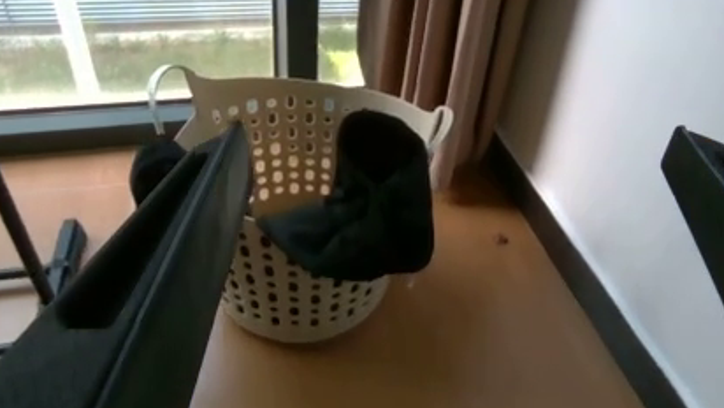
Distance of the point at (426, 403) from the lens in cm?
89
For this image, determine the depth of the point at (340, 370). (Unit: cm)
91
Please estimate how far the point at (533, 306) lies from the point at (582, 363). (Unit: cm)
13
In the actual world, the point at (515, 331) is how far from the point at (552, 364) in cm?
8
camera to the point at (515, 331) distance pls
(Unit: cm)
99
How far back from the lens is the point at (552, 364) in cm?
94
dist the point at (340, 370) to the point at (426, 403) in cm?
14
